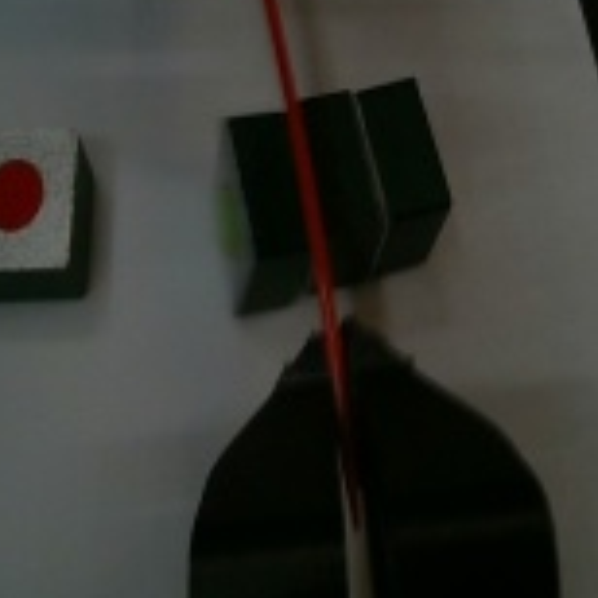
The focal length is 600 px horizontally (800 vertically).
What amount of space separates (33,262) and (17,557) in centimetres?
5.7

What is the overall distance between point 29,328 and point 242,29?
9.9cm

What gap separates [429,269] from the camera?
187 mm

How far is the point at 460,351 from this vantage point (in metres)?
0.182

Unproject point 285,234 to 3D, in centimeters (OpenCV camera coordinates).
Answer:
(-0.3, -1.2, 14.8)

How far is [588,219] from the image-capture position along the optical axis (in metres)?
0.194

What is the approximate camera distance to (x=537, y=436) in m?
0.175

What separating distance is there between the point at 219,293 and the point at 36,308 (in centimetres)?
5.3

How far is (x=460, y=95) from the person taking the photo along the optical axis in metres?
0.206

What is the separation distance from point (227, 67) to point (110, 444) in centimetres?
9.7

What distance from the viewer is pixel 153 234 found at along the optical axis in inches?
7.20

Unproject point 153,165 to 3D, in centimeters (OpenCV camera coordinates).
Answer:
(-4.5, -3.2, 18.9)

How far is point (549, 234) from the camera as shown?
7.60 inches

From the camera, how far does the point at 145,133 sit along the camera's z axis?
192 millimetres

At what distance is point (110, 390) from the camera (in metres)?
0.171

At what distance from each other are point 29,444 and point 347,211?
98mm

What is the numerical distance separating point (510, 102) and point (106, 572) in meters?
0.169

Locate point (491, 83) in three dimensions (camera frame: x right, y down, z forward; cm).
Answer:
(6.9, -5.8, 20.7)
